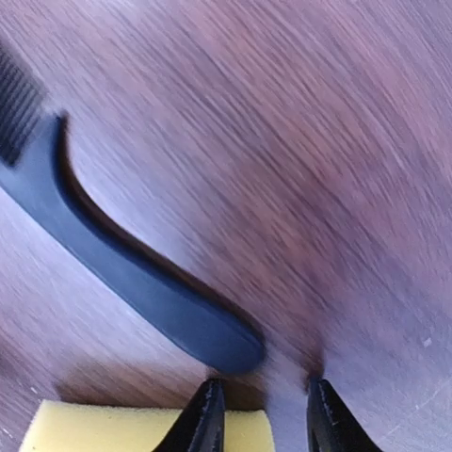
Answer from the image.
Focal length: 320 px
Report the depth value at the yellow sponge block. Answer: Approximately 7.7 cm
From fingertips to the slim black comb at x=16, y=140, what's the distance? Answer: Approximately 10.2 cm
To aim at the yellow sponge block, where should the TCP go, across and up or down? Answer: Left: 6.7 cm / down: 0.6 cm
